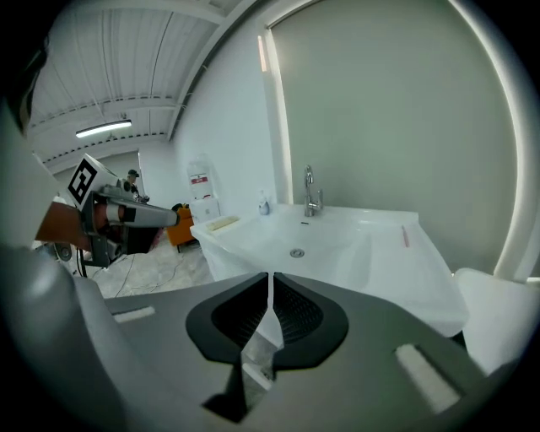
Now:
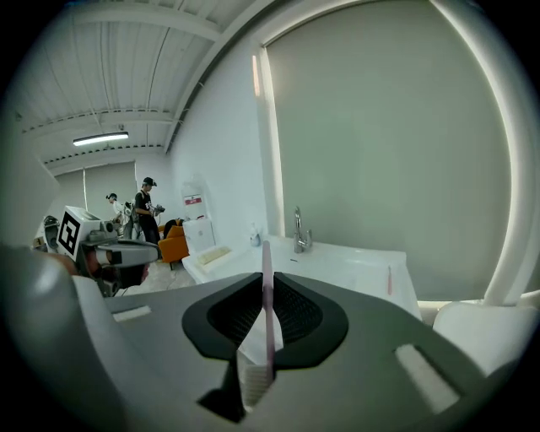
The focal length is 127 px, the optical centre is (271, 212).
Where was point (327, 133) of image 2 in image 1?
[334, 102]
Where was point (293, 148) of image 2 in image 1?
[300, 119]
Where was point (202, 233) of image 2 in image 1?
[208, 211]
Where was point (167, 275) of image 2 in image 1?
[174, 257]
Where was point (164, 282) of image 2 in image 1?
[172, 264]
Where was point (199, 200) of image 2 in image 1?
[205, 179]
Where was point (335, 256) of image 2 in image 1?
[347, 219]
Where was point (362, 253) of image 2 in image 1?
[374, 214]
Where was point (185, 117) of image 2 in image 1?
[188, 101]
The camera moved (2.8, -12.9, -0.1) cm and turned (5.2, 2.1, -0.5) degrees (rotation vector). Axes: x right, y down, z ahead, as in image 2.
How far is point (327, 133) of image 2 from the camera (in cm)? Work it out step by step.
Same point in image 1: (334, 102)
Lens distortion: too large to triangulate
Depth ≈ 62.3 cm
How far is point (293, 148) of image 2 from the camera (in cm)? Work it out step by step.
Same point in image 1: (300, 119)
Lens distortion: too large to triangulate
Depth ≈ 78.8 cm
